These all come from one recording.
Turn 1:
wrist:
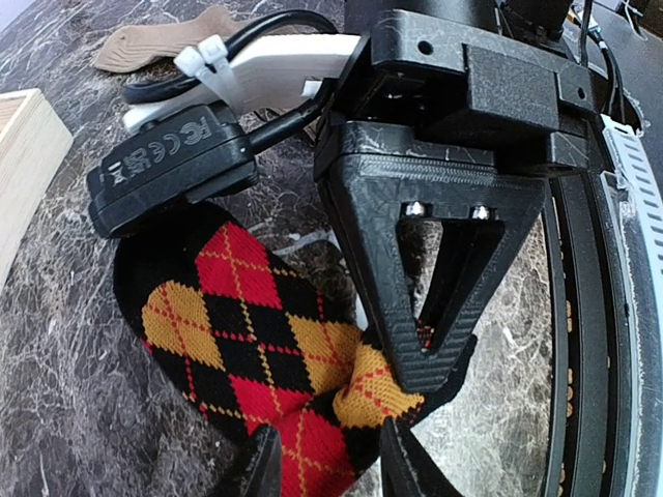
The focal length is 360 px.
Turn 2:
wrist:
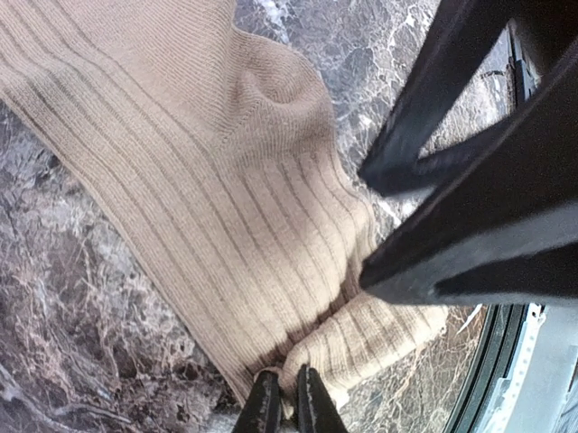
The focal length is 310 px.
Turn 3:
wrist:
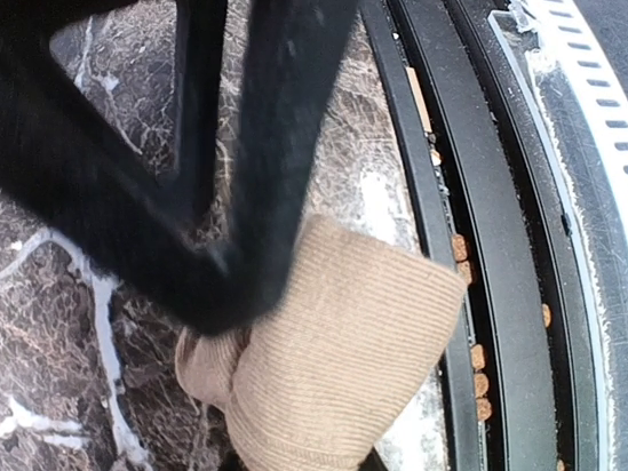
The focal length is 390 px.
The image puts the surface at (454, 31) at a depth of 14 cm.
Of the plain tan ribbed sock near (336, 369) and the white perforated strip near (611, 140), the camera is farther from the white perforated strip.
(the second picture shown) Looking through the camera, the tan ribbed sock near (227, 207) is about 9 cm away.
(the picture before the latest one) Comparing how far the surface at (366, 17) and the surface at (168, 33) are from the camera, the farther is the surface at (366, 17).
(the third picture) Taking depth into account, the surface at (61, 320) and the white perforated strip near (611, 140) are 22 cm apart.
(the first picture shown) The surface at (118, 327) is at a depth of 15 cm.
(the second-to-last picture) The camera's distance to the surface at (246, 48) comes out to 10 cm.
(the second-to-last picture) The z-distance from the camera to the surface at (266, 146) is 10 cm.
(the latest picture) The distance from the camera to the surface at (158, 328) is 11 cm.
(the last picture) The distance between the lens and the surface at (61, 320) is 10 cm.
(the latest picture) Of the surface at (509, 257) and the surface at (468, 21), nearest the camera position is the surface at (509, 257).
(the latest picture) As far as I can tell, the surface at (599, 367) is 11 cm from the camera.
